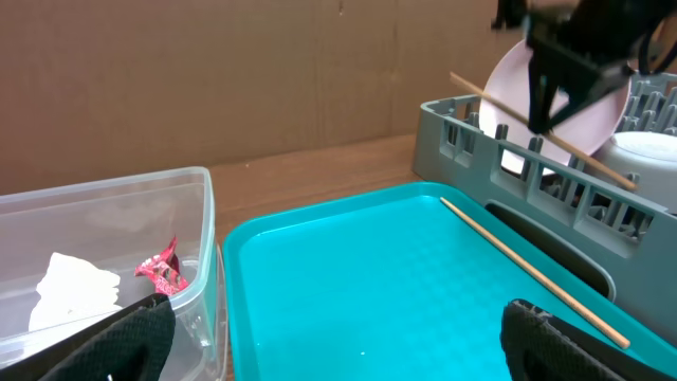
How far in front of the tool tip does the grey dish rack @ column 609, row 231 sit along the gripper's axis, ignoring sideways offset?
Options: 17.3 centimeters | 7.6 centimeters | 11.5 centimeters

17.3 centimeters

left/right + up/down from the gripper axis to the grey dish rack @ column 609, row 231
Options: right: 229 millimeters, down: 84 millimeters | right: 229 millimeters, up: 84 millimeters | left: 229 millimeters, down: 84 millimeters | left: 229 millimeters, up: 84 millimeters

right: 229 millimeters, down: 84 millimeters

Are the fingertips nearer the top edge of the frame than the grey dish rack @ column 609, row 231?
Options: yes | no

no

